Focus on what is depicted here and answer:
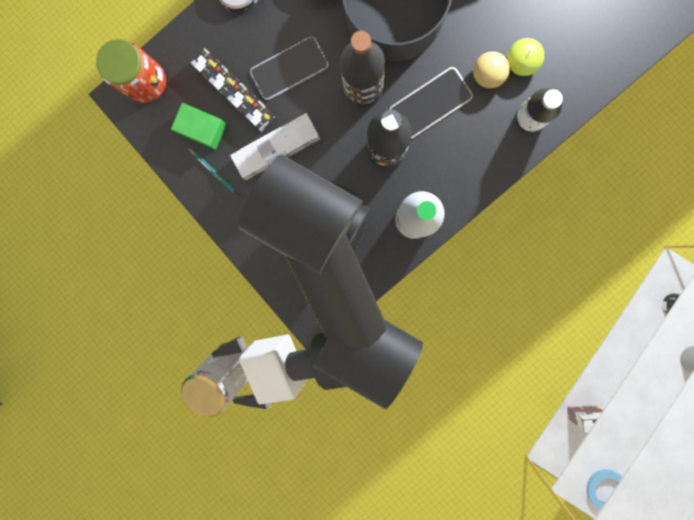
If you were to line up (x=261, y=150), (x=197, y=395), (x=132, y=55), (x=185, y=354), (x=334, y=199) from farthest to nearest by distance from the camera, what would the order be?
(x=185, y=354) > (x=261, y=150) > (x=132, y=55) > (x=197, y=395) > (x=334, y=199)

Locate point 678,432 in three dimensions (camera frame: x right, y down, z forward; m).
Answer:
(0.802, 0.416, 1.610)

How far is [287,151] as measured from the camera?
128.7cm

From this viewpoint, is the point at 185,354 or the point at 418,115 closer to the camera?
the point at 418,115

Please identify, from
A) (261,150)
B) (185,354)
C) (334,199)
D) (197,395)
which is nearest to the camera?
(334,199)

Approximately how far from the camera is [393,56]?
4.210 feet

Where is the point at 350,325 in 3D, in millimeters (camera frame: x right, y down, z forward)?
(4, 86, 870)

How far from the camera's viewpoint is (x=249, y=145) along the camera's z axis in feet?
4.231

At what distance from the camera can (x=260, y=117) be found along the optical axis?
50.76 inches

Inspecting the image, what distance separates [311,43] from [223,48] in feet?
0.583

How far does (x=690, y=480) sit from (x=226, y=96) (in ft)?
4.586

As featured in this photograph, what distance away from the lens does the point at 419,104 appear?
130.7 cm

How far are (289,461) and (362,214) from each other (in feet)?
4.467

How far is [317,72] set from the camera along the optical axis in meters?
1.314

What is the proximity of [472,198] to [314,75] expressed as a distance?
15.61 inches

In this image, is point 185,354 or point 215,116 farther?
point 185,354

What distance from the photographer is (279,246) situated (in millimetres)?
822

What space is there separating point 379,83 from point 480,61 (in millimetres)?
214

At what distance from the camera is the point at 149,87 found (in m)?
1.266

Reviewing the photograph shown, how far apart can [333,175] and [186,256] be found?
1.099 metres

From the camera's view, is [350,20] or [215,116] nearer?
[350,20]

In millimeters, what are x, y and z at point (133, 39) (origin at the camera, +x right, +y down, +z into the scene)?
(-729, -753, 2273)

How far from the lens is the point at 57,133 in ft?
7.506
